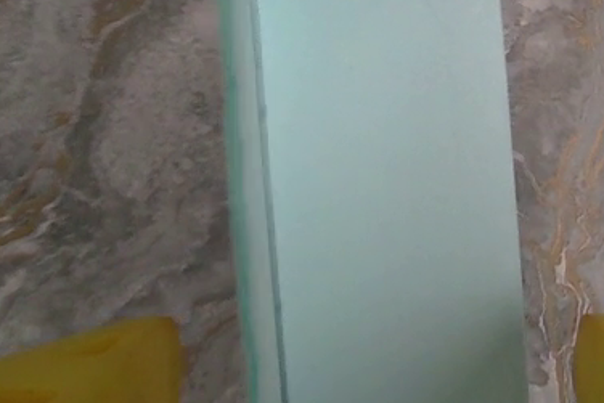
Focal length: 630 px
To have my jaws aim straight at the paper box at (383, 246), which way in my camera view: up or down?
=> up
what is distance of the paper box at (383, 246) to the camera
Round it.
=> 4 in
